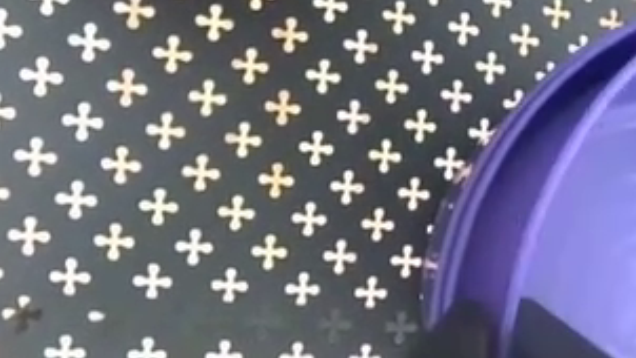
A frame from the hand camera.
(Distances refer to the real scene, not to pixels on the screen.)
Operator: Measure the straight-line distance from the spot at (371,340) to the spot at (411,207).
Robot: I'd say 3.1 cm.
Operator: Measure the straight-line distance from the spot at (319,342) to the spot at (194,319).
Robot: I'd say 2.6 cm.
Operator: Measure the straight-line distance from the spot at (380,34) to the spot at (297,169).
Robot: I'd say 3.4 cm.
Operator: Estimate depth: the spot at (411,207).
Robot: The camera is 15.2 cm from the spot at (411,207).
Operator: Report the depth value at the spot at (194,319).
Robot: Looks like 14.5 cm.
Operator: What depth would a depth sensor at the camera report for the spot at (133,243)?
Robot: Looks like 14.3 cm.
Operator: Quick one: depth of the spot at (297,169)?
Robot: Its depth is about 14.7 cm.
